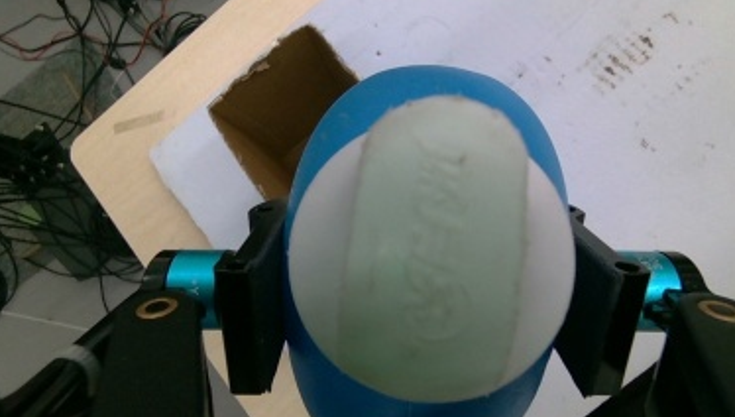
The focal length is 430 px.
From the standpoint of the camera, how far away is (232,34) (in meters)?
0.503

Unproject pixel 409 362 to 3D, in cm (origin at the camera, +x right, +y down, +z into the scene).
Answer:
(0.7, 2.4, 6.6)

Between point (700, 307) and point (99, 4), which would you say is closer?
point (700, 307)

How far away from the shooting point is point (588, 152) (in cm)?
41.9

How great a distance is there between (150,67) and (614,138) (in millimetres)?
1233

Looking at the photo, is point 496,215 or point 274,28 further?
point 274,28

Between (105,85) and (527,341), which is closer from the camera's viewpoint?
(527,341)

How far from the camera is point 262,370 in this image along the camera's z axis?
0.083m

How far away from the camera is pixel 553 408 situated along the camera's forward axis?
0.400 meters

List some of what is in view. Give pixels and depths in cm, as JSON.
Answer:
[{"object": "box", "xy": [274, 111], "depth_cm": 37.2}, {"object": "bottle", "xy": [429, 248], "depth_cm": 6.3}]

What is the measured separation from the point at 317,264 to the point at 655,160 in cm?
45.0

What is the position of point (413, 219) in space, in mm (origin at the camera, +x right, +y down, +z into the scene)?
(7, 2, 63)

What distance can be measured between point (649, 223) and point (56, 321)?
144.6 centimetres

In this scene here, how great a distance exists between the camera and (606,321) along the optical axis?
0.079 m

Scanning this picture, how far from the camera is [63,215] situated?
1149 mm

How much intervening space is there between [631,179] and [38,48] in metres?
1.600

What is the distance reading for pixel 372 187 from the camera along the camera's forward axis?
0.063 meters

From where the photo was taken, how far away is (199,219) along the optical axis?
1.561 feet
